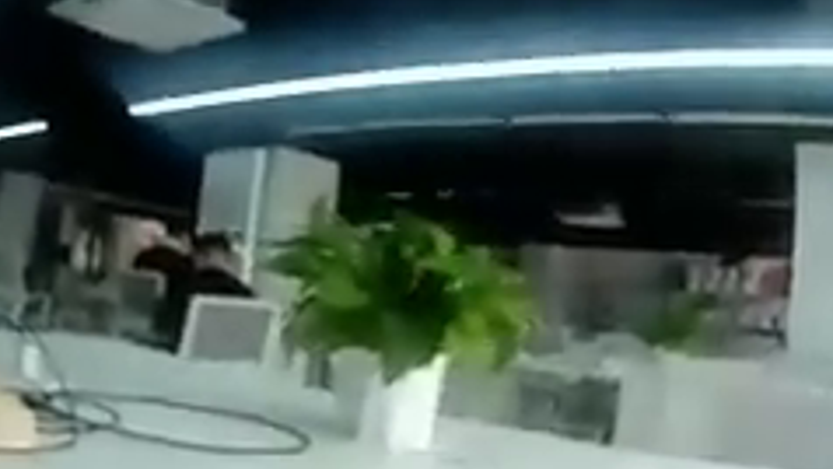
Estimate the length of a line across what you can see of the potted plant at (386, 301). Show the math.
Physical size ≈ 25.0 cm
Opposite edges: (313, 228), (447, 361)
Size in pixels = √((447 - 313)² + (361 - 228)²) = 189 px
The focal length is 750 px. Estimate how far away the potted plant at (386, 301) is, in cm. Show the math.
Distance from the camera = focal length × physical size / size in pixels = 750 × 25.0 / 189 = 99.2 cm
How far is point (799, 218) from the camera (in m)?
4.504
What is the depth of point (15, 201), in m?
5.135
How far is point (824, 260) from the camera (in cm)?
438.4
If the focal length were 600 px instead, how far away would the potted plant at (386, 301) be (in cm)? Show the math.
Distance from the camera = focal length × physical size / size in pixels = 600 × 25.0 / 189 = 79.4 cm
